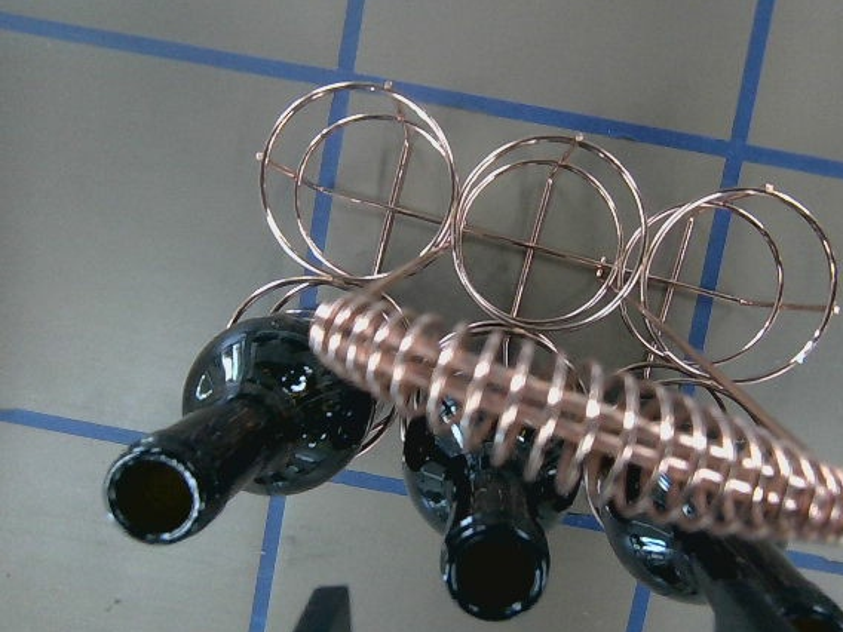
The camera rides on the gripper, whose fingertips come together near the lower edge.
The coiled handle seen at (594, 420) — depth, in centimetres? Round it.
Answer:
about 10 centimeters
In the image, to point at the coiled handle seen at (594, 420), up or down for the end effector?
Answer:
up
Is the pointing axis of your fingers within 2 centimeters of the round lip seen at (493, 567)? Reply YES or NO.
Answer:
YES
